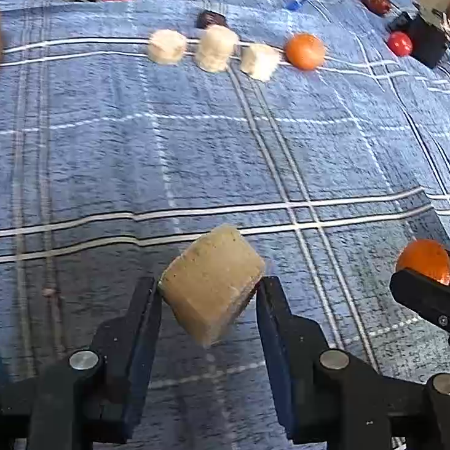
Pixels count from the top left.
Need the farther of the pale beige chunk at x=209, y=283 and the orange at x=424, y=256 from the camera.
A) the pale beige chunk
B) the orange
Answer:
B
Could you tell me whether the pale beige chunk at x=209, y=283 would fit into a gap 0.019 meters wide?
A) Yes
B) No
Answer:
B
